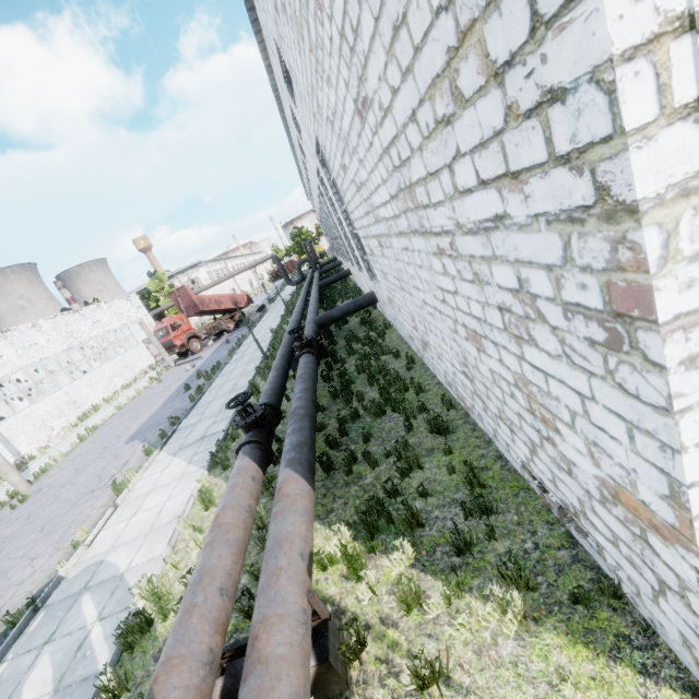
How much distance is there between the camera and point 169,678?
3.15 meters

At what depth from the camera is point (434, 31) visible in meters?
2.20

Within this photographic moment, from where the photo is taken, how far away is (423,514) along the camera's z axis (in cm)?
516

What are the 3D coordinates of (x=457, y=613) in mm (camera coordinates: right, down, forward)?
(1101, 2699, 3576)

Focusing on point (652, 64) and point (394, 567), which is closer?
point (652, 64)

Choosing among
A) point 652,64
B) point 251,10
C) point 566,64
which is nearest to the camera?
point 652,64

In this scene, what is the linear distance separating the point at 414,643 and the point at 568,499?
2235 mm

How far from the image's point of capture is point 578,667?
119 inches

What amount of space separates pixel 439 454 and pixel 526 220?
4822 millimetres

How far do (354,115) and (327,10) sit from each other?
116cm

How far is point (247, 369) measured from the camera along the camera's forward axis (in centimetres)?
1800

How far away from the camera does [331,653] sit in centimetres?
355

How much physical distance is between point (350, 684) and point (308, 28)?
8.60 m

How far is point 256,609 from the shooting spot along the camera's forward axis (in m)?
3.44

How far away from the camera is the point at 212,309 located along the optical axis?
111 ft

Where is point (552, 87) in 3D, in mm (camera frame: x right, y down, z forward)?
(888, -1147, 1532)

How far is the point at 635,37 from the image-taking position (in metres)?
1.21

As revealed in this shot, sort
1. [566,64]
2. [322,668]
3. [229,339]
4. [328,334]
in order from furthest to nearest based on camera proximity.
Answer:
[229,339] → [328,334] → [322,668] → [566,64]

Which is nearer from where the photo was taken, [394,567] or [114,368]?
[394,567]

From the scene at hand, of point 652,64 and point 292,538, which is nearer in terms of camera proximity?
point 652,64

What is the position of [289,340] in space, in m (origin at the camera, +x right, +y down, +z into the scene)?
(-2.38, -0.37, 13.98)

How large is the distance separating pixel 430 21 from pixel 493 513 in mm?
5106

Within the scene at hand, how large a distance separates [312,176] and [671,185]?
71.5ft
